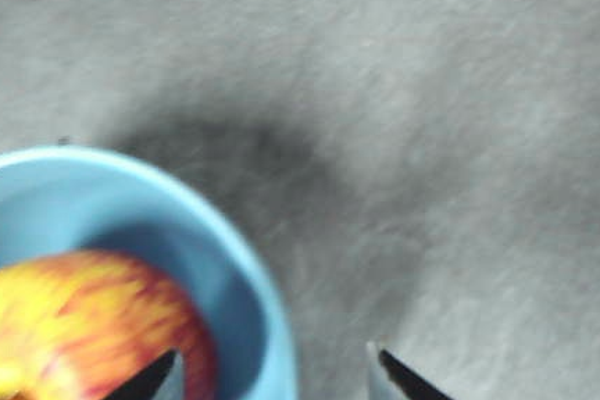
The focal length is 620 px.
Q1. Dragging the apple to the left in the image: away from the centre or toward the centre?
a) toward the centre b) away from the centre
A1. b) away from the centre

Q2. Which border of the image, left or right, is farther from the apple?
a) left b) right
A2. b) right

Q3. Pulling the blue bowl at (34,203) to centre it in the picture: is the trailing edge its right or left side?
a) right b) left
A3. b) left

